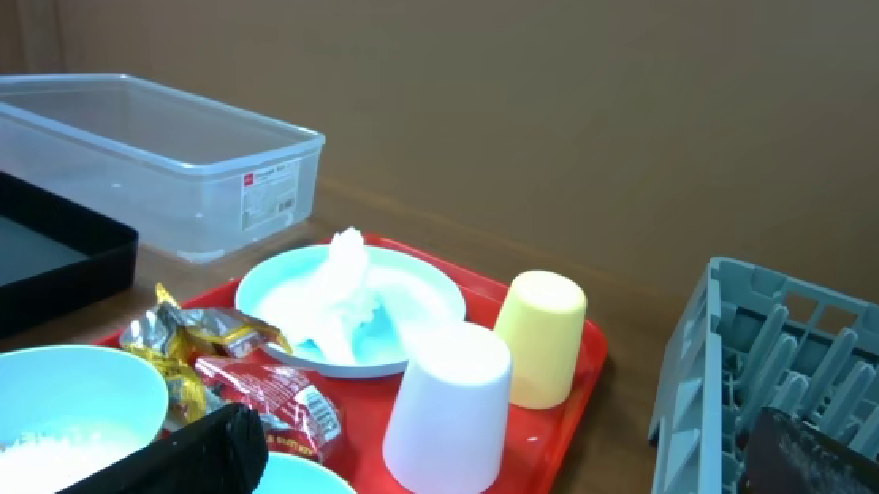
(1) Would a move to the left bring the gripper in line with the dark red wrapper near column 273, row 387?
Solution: Yep.
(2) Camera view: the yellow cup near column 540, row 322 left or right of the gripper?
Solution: right
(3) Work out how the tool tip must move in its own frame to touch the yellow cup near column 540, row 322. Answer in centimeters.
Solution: 2.5 to the right / 12.4 down / 22.5 forward
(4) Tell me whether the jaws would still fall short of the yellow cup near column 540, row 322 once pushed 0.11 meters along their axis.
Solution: Yep.
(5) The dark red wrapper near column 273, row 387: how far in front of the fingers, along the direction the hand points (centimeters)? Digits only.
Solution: 15.3
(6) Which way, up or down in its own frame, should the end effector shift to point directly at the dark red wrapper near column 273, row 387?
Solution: down
